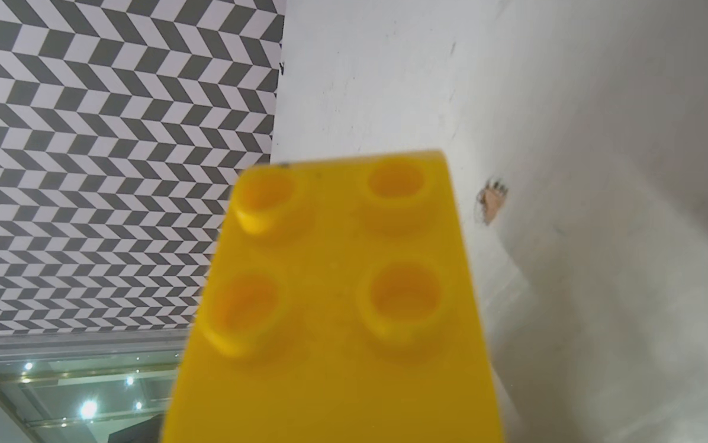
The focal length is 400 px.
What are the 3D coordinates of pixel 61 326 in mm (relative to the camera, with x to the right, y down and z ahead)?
(-508, 171, 637)

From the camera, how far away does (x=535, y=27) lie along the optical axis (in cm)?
8.6

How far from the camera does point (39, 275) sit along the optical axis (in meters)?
0.56

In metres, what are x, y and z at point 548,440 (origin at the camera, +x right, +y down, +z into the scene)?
(0.038, 0.040, 0.076)

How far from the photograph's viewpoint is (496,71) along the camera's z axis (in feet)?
0.32

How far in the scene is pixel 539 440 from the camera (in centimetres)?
7.9

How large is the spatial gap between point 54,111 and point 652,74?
0.54 m

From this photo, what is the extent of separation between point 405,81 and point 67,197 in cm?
53.4

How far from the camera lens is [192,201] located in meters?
0.56

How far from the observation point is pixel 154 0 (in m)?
0.40

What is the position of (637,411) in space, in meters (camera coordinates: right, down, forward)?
(0.044, 0.028, 0.063)

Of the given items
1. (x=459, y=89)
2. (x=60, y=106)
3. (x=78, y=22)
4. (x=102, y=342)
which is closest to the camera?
(x=459, y=89)

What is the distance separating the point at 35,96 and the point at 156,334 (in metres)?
0.43

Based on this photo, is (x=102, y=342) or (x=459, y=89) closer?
(x=459, y=89)

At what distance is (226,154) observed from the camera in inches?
20.67

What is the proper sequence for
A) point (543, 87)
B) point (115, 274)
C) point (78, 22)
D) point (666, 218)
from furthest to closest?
point (115, 274), point (78, 22), point (543, 87), point (666, 218)

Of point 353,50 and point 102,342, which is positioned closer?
point 353,50

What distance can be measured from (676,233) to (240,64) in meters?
0.46

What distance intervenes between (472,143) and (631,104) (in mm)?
39

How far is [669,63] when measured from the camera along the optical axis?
61 millimetres

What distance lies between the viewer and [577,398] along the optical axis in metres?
0.07

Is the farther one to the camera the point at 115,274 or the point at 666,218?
the point at 115,274

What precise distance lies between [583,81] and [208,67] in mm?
447
